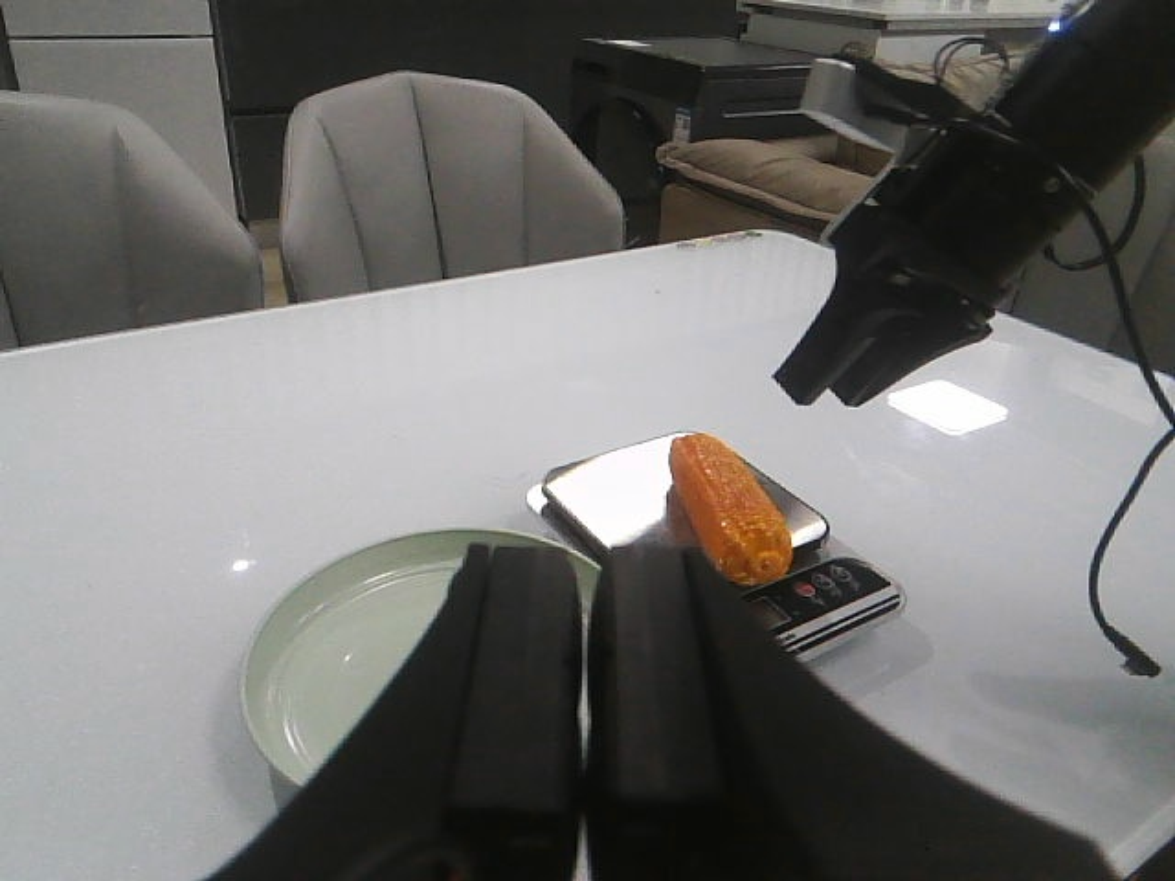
Quick one: is the corn under 3cm wide?
No
